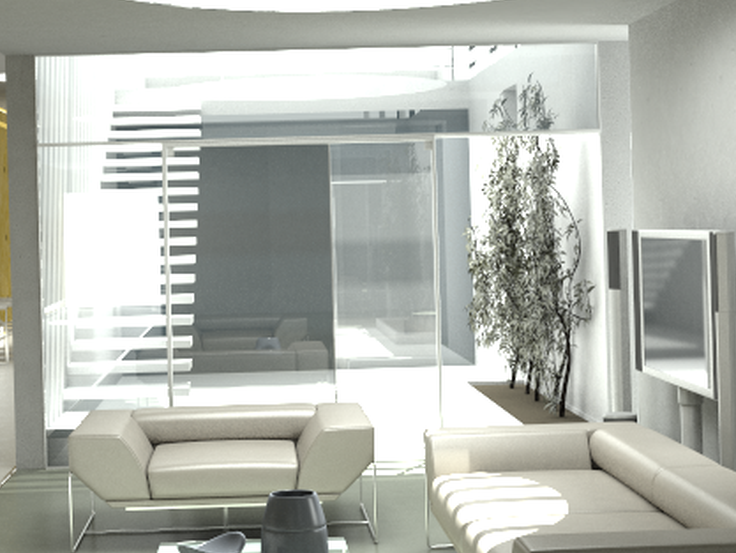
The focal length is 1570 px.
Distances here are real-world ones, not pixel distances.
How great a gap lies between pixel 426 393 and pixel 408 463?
1.69 ft

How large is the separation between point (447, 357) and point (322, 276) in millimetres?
6463

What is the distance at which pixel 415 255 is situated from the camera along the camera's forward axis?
1029 cm

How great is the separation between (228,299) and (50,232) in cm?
125

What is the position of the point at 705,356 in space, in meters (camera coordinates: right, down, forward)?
(1.57, 0.37, 7.41)

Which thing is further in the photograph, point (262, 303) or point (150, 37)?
point (262, 303)

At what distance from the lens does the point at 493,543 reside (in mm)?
5561

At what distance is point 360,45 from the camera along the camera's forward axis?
33.3 feet

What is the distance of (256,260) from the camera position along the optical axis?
33.5ft

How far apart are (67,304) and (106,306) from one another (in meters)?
0.25

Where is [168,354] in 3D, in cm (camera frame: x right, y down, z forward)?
(-130, 50, 1017)

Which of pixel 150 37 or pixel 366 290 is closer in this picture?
pixel 150 37

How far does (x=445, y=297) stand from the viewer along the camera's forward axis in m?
16.5

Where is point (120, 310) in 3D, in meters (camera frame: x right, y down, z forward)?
(-1.62, 0.22, 10.20)

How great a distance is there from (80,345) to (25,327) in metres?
0.38

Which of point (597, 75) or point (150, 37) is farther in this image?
point (597, 75)

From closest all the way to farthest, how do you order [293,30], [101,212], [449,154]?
[293,30] < [101,212] < [449,154]

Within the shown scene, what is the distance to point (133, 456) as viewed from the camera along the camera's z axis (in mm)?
7492

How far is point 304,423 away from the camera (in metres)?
8.28

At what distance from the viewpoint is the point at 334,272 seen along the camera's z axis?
33.6 feet

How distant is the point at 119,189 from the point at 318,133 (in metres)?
1.36

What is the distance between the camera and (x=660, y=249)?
320 inches

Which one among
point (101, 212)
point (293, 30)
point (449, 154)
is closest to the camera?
point (293, 30)
